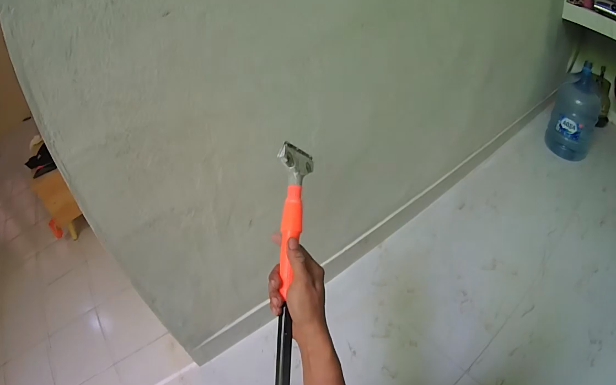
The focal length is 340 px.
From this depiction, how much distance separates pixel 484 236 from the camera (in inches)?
43.39

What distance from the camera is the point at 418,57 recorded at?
0.769m

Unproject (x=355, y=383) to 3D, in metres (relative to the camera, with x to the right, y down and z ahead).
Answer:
(0.123, 0.495, 0.780)

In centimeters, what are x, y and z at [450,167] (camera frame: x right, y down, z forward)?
(52.9, -9.6, 118.6)

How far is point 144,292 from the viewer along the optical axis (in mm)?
584

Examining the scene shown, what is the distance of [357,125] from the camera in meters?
0.751

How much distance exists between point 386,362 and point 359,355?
78 millimetres

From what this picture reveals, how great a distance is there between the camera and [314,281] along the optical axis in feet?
1.459

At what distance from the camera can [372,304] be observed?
95.7 centimetres

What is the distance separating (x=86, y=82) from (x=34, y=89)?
0.075 meters

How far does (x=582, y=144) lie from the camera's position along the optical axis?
135.1 cm

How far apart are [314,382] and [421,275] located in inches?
27.86

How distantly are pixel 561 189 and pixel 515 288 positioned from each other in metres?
0.676

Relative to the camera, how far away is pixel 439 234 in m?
1.128

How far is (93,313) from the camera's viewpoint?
1.124m

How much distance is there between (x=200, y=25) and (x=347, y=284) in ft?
2.773

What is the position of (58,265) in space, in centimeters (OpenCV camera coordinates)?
(-130.8, 35.8, 138.8)

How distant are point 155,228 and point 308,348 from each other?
0.329 metres
